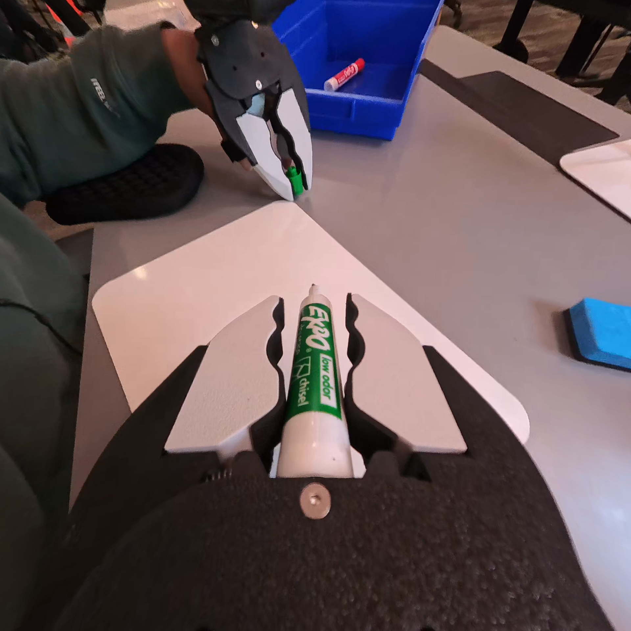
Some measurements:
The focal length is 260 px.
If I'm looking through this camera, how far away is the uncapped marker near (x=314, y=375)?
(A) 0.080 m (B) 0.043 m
A
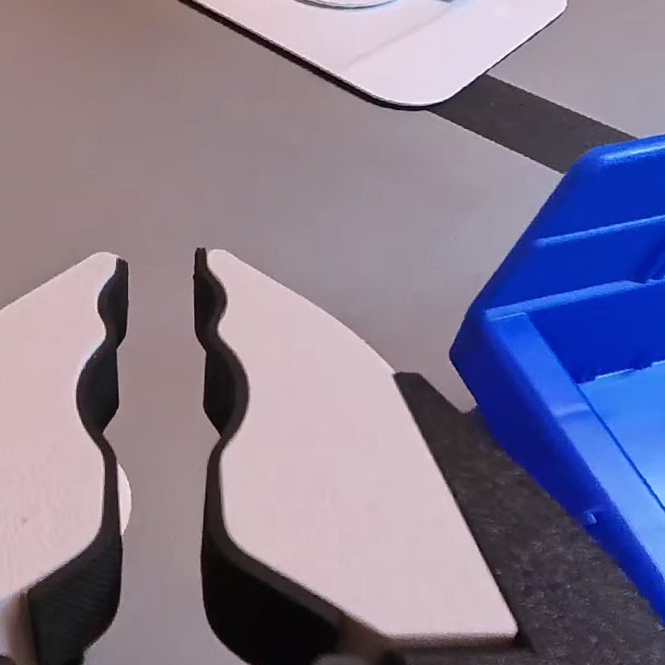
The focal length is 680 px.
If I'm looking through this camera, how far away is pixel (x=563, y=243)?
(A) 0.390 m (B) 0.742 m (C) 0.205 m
C
